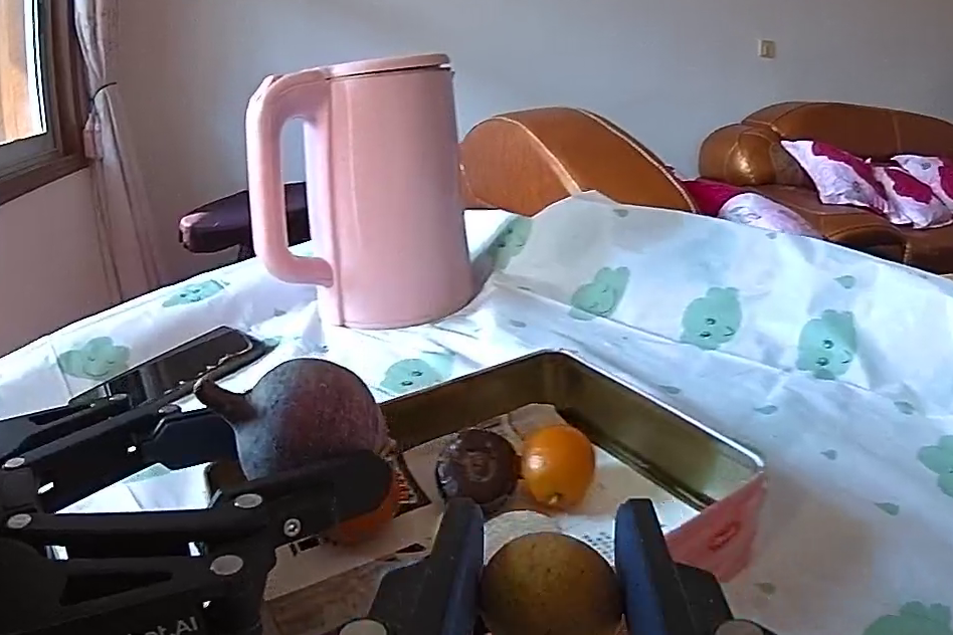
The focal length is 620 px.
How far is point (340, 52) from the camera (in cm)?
207.3
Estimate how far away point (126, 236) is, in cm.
172.3
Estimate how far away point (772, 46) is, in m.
2.581
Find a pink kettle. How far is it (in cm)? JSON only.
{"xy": [387, 262], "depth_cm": 46.7}
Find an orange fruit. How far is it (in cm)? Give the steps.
Pixel: (561, 457)
Edges: (558, 425), (558, 507)
Apparent size = 507 - 425 = 82 px
Actual size: about 3.8 cm
Distance from the camera = focal length * actual size / apparent size = 620 * 3.8 / 82 = 28.7 cm
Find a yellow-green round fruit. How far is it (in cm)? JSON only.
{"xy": [549, 598], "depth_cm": 10.1}
